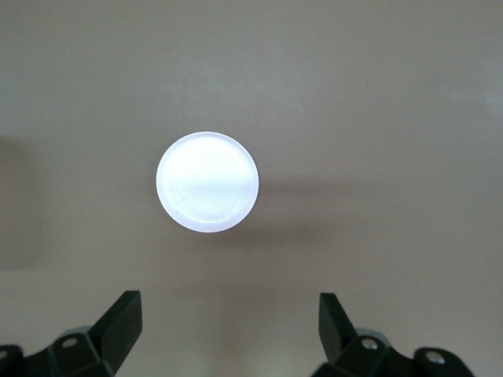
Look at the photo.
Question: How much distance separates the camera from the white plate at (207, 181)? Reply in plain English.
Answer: From the viewpoint of this photo, the white plate is 22.2 in away.

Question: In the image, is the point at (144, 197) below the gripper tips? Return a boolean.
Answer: False.

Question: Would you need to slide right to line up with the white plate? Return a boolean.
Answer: false

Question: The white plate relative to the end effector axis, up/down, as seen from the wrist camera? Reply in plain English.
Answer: In the gripper's frame, the white plate sits relative to its pointing line, up or down, at 1.1 in up.

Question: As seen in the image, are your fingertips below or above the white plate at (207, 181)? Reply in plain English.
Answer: In the image, the fingertips are below the white plate at (207, 181).

